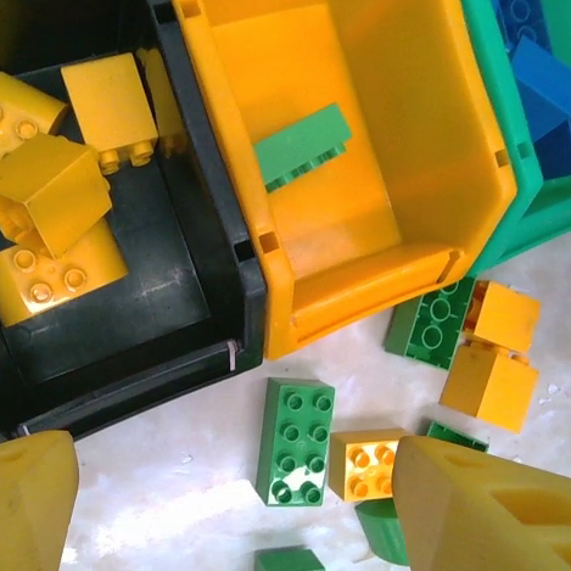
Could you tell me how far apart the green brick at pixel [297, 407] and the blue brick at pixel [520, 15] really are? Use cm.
Approx. 25.9 cm

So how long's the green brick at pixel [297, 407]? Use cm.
Approx. 6.4 cm

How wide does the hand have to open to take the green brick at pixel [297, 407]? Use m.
Approx. 0.034 m

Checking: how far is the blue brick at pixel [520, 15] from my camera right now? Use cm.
Approx. 27.5 cm

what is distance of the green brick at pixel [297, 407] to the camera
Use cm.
Approx. 24.7 cm

